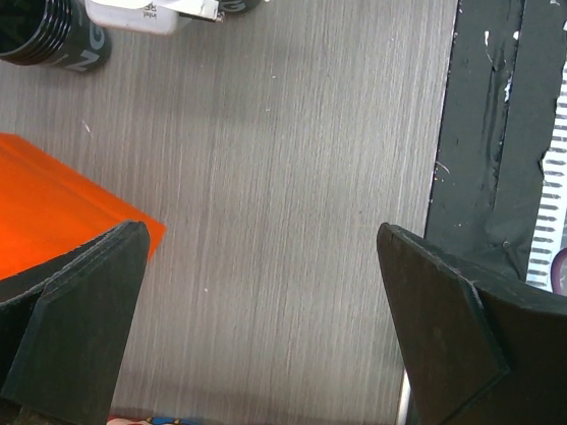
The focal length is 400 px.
Q: Suppose two grippers wait at opposite side edges of the image. Which one, left or right, has the longer reach to the black cup near (15, 12)?
A: right
Q: To centre the orange bag near (19, 208) in the shot, which way should the camera pan, right or left?
A: left
Q: In the picture, is moving to the black cup near (15, 12) from the centre a move away from or towards the left edge?
A: towards
